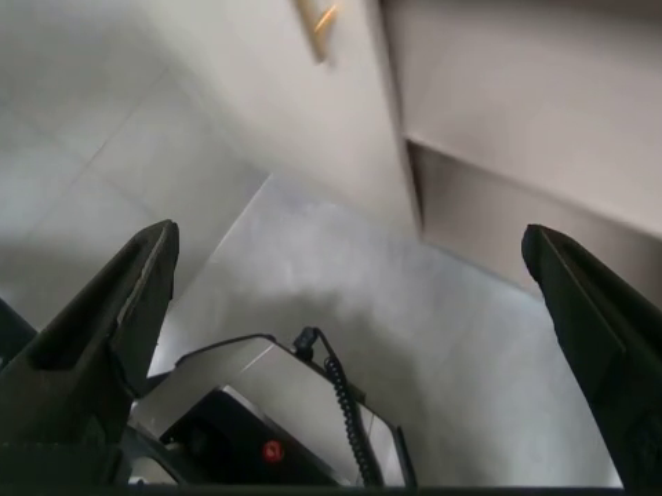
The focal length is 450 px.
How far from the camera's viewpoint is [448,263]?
0.879 meters

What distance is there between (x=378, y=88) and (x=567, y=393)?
23.70 inches

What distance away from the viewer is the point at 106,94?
0.658 m

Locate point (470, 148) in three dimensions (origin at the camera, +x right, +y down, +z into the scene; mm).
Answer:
(155, -111, 504)

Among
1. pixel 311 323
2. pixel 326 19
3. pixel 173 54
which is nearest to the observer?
pixel 326 19

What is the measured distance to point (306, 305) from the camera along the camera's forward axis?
0.962m

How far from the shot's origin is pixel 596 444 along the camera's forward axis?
0.712 metres

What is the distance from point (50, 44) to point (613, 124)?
2.207 feet

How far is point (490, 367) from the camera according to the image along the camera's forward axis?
800mm

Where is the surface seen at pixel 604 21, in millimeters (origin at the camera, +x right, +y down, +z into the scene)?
(307, -255, 510)

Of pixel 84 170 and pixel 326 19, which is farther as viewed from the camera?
pixel 84 170

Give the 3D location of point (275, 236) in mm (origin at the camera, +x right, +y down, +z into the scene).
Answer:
(-129, -26, 1038)

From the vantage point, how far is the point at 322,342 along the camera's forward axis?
916mm

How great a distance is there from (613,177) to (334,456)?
0.598 m

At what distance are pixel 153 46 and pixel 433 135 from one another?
437 millimetres

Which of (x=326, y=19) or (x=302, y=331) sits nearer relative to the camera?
(x=326, y=19)

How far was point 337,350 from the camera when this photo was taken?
912 mm

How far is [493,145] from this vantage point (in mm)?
496

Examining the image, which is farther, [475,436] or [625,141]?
[475,436]

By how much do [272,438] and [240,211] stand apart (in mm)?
489

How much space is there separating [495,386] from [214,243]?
63.9cm

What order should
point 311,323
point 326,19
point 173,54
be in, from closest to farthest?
point 326,19 < point 173,54 < point 311,323

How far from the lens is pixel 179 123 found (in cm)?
78.2
